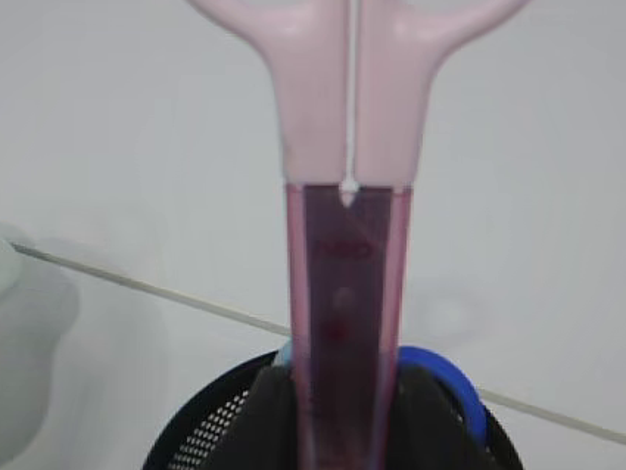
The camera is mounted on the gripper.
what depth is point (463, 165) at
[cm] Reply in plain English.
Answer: The depth of point (463, 165) is 42.5 centimetres.
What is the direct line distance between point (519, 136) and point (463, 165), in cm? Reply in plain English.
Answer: Measured point to point, point (519, 136) and point (463, 165) are 5.1 centimetres apart.
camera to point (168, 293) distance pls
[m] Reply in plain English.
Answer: Point (168, 293) lies at roughly 0.351 metres from the camera.
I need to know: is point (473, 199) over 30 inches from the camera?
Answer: No
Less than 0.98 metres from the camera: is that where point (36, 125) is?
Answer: Yes
